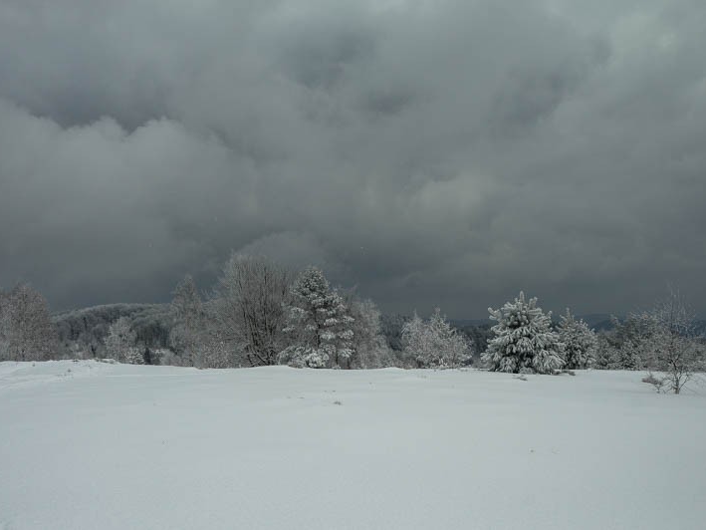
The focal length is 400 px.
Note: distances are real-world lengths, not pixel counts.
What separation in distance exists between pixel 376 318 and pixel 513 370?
2415 cm

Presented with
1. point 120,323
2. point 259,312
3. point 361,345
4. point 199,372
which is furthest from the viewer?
point 120,323

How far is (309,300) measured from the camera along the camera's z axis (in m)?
30.7

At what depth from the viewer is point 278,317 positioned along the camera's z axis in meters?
31.7

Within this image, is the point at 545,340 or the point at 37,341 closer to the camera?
the point at 545,340

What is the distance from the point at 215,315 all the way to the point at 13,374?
1502cm

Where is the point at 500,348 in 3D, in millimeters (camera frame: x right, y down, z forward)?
(8327, 4719, 22873)

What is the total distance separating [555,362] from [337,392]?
50.0 ft

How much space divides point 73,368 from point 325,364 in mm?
16585

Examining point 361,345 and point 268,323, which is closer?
point 268,323

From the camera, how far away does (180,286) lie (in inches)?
1676

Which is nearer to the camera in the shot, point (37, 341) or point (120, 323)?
point (37, 341)

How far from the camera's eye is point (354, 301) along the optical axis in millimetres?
39418

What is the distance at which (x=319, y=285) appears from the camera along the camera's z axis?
102 ft

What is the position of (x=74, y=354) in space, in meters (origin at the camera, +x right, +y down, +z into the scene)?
(-47.98, 15.35, 67.83)

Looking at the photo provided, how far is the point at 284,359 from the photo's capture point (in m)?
30.4

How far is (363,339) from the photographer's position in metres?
38.9

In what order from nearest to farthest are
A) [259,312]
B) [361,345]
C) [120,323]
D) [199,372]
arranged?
[199,372]
[259,312]
[361,345]
[120,323]

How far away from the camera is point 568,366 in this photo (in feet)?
132

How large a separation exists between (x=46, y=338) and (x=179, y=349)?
23098 mm

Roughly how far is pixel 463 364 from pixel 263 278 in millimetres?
34202

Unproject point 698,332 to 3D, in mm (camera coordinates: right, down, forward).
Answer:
(10762, 2102, 12730)

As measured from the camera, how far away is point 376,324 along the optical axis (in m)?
45.3
